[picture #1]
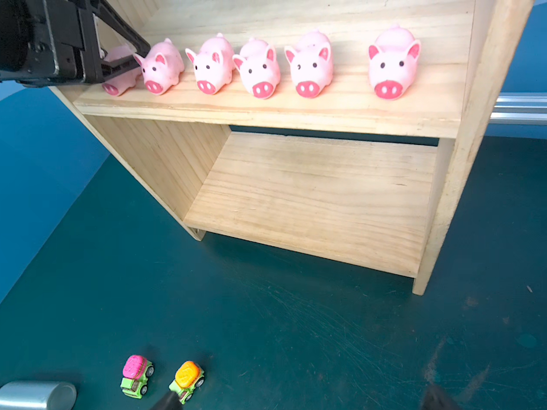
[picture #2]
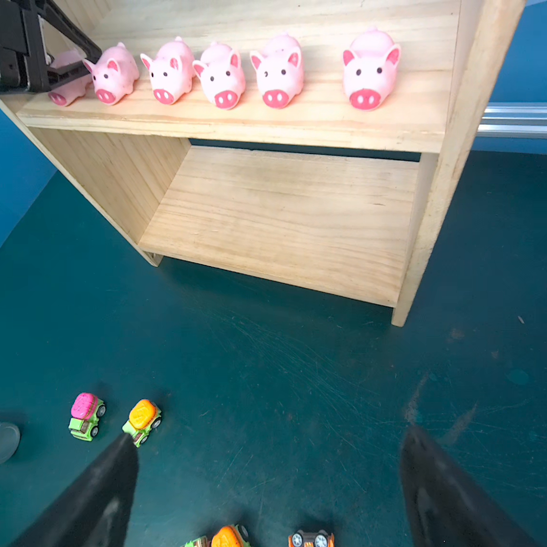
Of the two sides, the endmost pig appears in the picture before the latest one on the right.
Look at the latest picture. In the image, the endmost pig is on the right.
